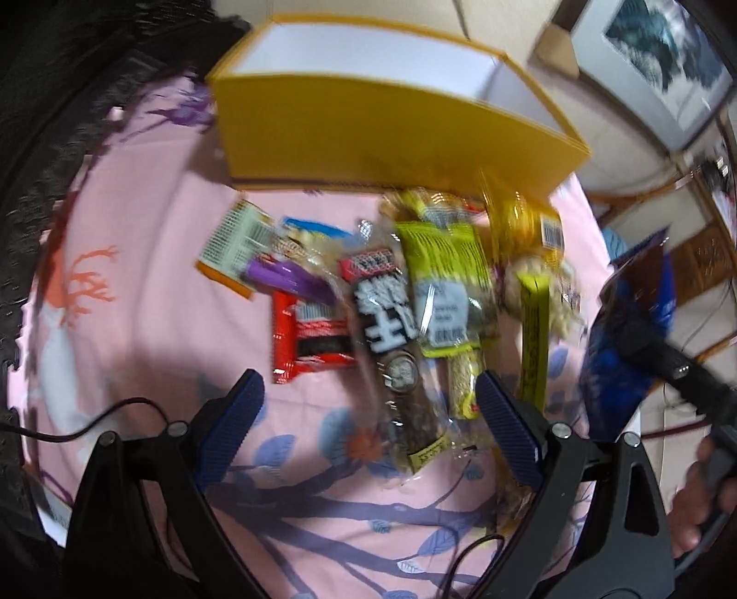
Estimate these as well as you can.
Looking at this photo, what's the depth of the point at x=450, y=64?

28.9cm

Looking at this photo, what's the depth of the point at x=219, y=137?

25.6cm

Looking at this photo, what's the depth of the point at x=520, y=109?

26.6cm

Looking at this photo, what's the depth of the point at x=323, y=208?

23.9cm

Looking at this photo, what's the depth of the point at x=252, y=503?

14.3cm

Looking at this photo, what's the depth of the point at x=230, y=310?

19.2cm

